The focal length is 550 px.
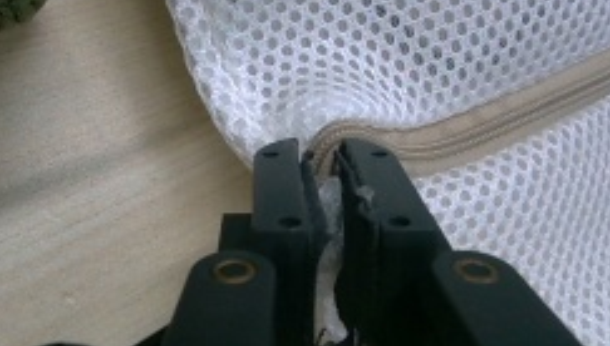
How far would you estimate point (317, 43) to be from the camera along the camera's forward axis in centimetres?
13.0

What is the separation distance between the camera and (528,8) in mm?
168

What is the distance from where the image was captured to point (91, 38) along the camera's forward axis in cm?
12.4

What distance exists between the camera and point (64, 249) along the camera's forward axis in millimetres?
107

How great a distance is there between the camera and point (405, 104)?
0.461 ft

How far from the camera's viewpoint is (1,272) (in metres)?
0.100

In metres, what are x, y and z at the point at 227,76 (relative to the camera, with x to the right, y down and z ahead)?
(-0.017, -0.021, 0.116)

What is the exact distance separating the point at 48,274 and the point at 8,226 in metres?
0.012

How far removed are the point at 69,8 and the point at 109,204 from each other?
0.160 feet

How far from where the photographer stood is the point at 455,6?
15.3 cm

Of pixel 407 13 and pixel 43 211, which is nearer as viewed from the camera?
pixel 43 211

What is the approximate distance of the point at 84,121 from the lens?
0.117 m

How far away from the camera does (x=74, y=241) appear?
0.356 ft

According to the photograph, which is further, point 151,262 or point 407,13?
point 407,13

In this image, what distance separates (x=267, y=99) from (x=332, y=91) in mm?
16

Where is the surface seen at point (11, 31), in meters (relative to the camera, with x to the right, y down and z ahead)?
(-0.065, -0.031, 0.115)

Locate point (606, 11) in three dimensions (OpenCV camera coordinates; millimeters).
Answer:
(103, -55, 188)

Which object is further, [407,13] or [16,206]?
[407,13]

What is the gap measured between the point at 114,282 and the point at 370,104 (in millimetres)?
70
